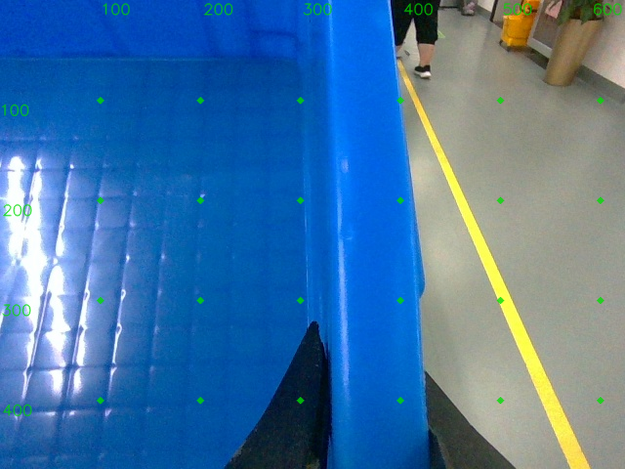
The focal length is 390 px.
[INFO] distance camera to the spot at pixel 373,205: 75 mm
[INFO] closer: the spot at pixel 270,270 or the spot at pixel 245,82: the spot at pixel 270,270
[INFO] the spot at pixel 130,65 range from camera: 277 mm
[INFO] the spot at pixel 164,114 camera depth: 264 mm
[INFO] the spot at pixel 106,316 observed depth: 221 mm
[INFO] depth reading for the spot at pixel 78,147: 253 mm
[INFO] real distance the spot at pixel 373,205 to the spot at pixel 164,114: 235 mm
